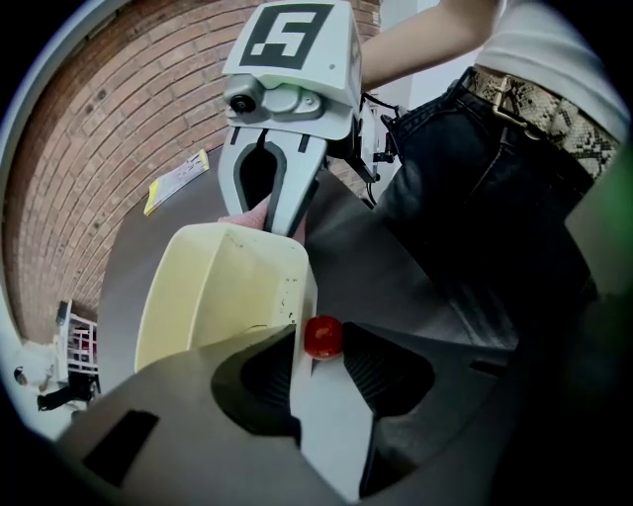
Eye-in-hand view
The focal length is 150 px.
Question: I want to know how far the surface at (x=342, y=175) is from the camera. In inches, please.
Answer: Close to 34.8 in.

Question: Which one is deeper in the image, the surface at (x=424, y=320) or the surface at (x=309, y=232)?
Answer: Looks like the surface at (x=309, y=232).

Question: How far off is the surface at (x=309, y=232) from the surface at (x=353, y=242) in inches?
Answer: 2.6 in or so.

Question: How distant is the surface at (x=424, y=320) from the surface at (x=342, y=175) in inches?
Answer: Best guess: 36.7 in.

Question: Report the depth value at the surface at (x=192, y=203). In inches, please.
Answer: 11.5 in.

